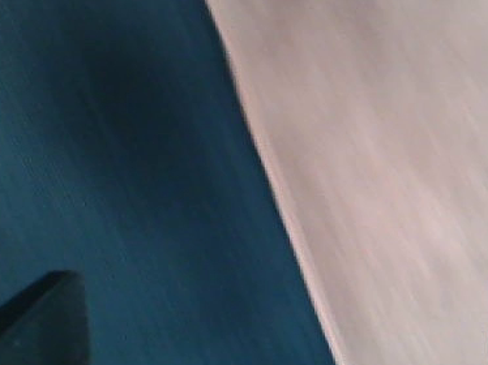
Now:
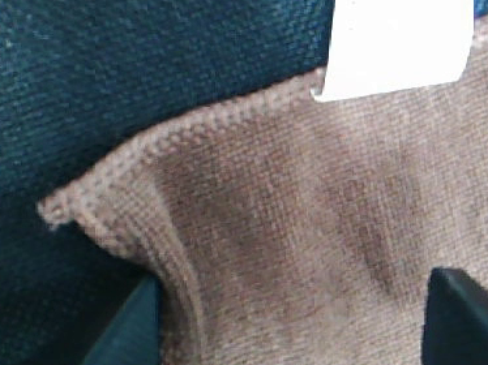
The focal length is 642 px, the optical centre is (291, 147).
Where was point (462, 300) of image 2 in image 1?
on the gripper
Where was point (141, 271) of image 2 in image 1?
on the gripper
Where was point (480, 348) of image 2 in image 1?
on the gripper
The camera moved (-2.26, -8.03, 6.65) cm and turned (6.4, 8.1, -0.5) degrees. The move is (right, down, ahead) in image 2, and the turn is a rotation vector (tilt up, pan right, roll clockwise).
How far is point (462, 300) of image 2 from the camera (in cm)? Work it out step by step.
In image 1: it moves with the camera, so can't triangulate
Depth by eye ≈ 10.2 cm
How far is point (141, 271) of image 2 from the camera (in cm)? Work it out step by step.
In image 1: it moves with the camera, so can't triangulate
Depth by eye ≈ 11.4 cm
